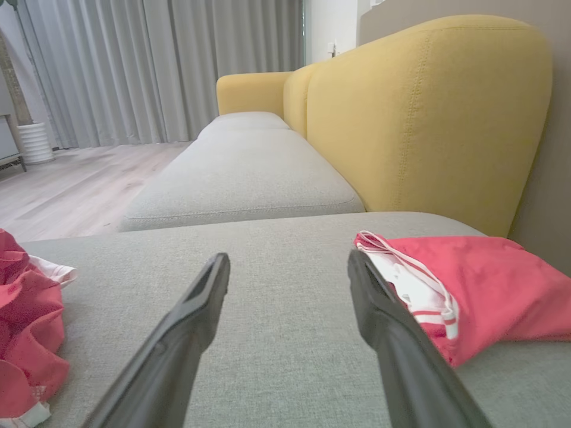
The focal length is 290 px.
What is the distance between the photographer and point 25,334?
0.188 metres

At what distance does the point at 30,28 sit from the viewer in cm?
298.0

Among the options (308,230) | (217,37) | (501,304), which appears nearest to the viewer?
(501,304)

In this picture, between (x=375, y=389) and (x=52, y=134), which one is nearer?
(x=375, y=389)

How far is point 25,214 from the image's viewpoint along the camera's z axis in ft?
5.172

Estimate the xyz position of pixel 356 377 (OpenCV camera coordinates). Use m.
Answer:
(0.051, 0.118, 0.201)

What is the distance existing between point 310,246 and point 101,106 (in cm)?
386.1

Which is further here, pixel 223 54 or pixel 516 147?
pixel 223 54

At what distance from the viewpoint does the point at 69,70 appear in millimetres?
3178

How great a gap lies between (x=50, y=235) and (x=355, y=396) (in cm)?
159.6

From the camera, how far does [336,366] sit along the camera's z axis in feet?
0.683

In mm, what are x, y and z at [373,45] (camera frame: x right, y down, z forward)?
(224, -427, 772)

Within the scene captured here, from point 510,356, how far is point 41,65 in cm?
435.0

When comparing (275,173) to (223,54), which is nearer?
(275,173)

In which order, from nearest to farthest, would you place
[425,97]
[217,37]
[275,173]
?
[425,97] < [275,173] < [217,37]

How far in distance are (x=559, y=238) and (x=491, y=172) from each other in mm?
186

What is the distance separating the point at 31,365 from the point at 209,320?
189mm

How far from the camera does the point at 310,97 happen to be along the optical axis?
1.473 m

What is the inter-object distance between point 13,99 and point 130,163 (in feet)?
4.258

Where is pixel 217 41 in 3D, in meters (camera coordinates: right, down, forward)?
(-0.730, -1.849, 3.269)

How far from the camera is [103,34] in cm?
307.5

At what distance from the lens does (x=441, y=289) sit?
0.242m

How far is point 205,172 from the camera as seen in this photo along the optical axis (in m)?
0.777
